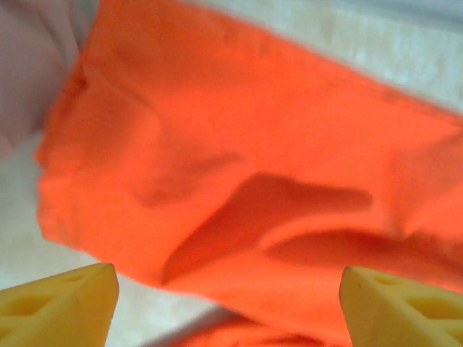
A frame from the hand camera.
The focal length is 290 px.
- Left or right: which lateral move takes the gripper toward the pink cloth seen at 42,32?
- Left.
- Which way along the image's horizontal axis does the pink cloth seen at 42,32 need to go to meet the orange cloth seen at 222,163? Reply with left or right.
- Right.
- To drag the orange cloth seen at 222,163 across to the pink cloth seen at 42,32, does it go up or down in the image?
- Up.
